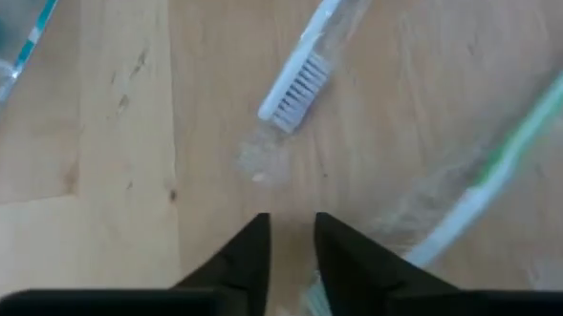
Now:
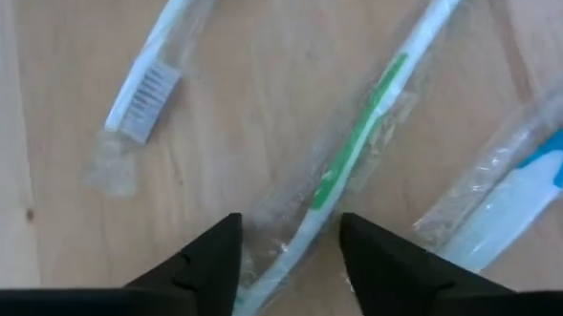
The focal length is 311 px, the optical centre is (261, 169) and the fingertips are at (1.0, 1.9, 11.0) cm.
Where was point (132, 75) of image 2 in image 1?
[289, 67]
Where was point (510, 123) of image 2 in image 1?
out of view
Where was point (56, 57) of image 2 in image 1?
[207, 51]
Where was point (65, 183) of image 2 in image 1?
[209, 168]
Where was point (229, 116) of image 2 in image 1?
[378, 110]
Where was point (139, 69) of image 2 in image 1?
[296, 61]
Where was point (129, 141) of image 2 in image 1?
[277, 130]
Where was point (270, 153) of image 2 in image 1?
[420, 148]
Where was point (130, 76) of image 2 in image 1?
[287, 68]
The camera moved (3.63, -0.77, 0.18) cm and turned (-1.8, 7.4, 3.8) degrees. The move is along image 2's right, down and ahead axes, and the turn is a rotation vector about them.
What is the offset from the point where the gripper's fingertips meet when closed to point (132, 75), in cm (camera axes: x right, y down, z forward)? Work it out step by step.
Match in image 1: (289, 67)
Lens distortion: small
Corrected for the turn = (289, 67) rotated by (1.8, -7.4, -3.8) degrees = (242, 56)
Parallax in x = 242 - 132 = 110 px
Pixels from centre = 242 - 261 = -19 px
Depth = (focal length × move right - pixels from centre × move ahead) / parallax = (311 × 3.63 - (-19) × 0.18) / 110 = (1128.93 - (-3.42)) / 110 = 1132.35 / 110 = 10.3 cm
Right of the camera = (x - centre x) × depth / focal length = (132 - 261) × 10.3 / 311 = -4.3 cm
Down from the camera = (y - centre y) × depth / focal length = (75 - 169) × 10.3 / 311 = -3.1 cm
Offset = (right, down, depth) - fingertips = (-4.3, -3.1, 10.3) - (1.0, 1.9, 11.0) = (-5.3, -5.0, -0.7) cm
Between the fingers? no
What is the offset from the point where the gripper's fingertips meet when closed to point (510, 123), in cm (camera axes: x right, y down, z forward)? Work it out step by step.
Match in image 1: out of view, so can't triangulate
Depth ≈ 10.1 cm
Right of the camera = (x - centre x) × depth / focal length = (510 - 261) × 10.1 / 311 = 8.1 cm
Down from the camera = (y - centre y) × depth / focal length = (123 - 169) × 10.1 / 311 = -1.5 cm
Offset = (right, down, depth) - fingertips = (8.1, -1.5, 10.1) - (1.0, 1.9, 11.0) = (7.1, -3.4, -0.9) cm
Between the fingers? no
